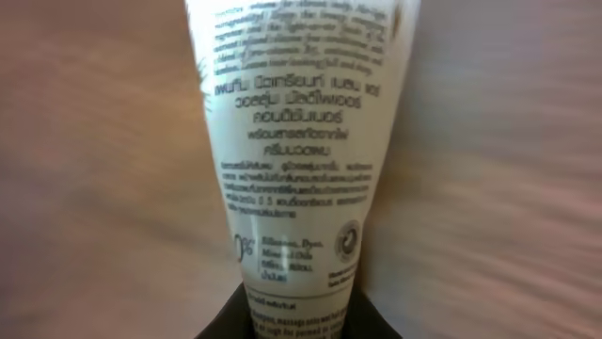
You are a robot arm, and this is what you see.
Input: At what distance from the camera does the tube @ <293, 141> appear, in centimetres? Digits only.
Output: 7
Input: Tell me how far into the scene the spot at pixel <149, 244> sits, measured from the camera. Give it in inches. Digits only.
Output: 6
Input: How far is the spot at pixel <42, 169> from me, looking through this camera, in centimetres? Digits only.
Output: 16
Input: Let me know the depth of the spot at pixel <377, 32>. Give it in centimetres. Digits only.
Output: 7
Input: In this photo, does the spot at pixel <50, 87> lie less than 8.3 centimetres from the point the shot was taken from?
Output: No.
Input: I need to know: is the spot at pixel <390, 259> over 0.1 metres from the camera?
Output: Yes.
